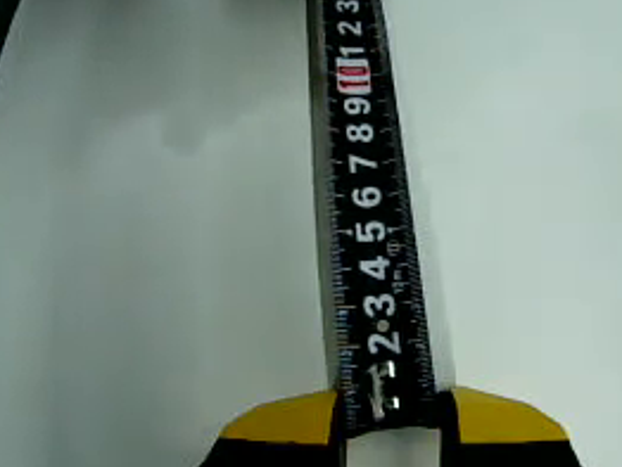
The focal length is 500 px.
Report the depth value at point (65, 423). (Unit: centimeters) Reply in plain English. Roughly 14.5 cm.
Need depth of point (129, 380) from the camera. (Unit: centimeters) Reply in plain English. Its depth is about 14.6 cm.
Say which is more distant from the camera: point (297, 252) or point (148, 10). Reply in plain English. That's point (148, 10).
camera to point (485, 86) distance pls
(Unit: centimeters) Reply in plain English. That's 15.0 cm.
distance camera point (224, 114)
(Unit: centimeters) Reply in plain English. About 16.1 cm.
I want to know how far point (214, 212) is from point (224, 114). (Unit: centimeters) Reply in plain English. The distance is about 3.3 cm.
